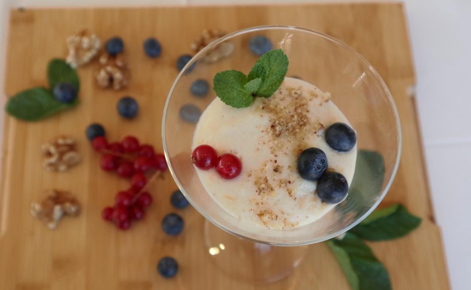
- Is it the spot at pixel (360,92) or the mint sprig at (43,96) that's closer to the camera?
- That's the spot at pixel (360,92).
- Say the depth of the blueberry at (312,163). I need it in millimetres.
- Somewhere near 285 millimeters.
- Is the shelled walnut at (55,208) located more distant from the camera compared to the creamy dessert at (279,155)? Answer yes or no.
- yes
